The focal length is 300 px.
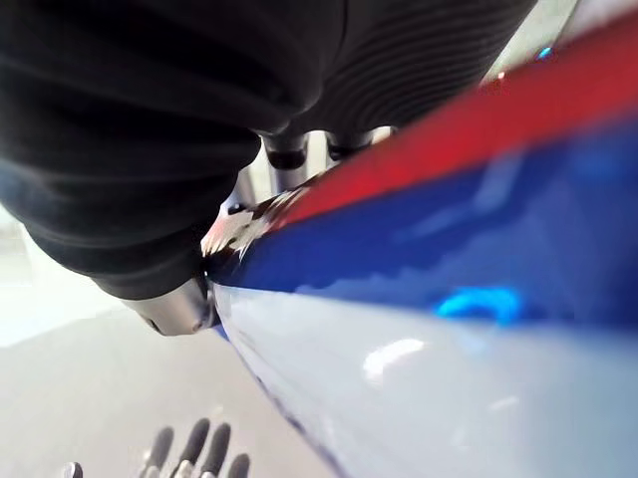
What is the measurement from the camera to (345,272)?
69mm

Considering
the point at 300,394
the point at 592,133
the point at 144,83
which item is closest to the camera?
the point at 144,83

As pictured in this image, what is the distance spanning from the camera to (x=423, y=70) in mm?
74

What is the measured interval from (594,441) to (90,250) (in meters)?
0.101

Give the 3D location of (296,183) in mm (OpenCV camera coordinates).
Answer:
(-6, -28, 127)

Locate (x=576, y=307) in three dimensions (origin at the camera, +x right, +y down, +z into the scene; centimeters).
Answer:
(4.1, 0.9, 4.7)

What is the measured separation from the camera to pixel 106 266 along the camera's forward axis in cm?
7.4

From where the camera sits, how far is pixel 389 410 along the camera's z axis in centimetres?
6.5

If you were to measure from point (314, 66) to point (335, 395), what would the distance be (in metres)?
0.072

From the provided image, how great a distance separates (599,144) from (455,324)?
0.159 ft

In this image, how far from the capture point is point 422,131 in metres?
0.058

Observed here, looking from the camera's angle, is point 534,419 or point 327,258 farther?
point 327,258

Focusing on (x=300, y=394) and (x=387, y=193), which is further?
(x=300, y=394)

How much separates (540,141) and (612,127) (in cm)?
1.3

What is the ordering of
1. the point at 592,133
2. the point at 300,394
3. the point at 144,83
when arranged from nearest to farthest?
the point at 144,83
the point at 592,133
the point at 300,394

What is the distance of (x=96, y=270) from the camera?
0.074m

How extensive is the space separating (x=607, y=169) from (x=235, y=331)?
104mm

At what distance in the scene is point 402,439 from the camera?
0.064 meters

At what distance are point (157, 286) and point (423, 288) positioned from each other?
7.8cm

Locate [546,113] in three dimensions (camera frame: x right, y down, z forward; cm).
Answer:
(4.9, -2.9, 6.4)

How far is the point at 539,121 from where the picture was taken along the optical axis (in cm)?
6.4

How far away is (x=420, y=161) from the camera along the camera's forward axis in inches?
2.28
